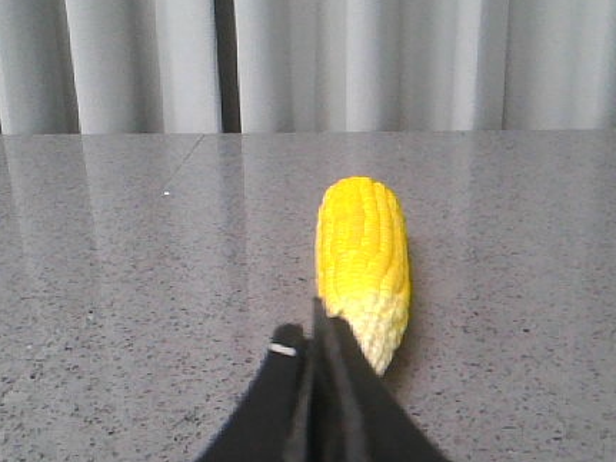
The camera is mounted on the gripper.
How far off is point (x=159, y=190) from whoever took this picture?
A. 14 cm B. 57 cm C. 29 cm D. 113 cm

B. 57 cm

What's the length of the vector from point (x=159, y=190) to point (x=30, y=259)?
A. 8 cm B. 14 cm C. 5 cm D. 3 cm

B. 14 cm

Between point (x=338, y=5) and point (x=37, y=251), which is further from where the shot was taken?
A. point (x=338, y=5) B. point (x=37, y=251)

A. point (x=338, y=5)

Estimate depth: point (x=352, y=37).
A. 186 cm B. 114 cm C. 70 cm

C. 70 cm

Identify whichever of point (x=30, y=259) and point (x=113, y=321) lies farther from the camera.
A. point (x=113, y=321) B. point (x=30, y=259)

B. point (x=30, y=259)

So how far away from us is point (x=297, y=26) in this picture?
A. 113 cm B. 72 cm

B. 72 cm

